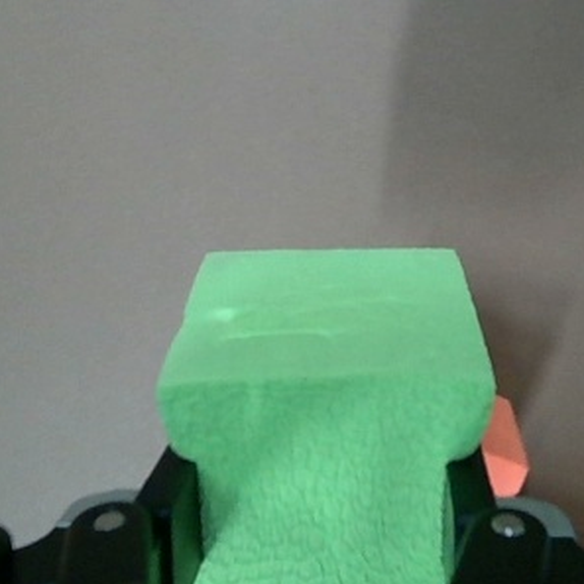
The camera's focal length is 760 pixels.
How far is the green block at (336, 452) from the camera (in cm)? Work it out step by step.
Actual span ≈ 5.4 cm
Endpoints: (177, 452), (472, 452)
Apparent span = 472 - 177 = 295 px
Depth = focal length · actual span / apparent span = 760 · 5.4 / 295 = 13.9 cm
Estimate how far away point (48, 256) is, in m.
0.305
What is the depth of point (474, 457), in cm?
14.1
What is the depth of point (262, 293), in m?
0.165
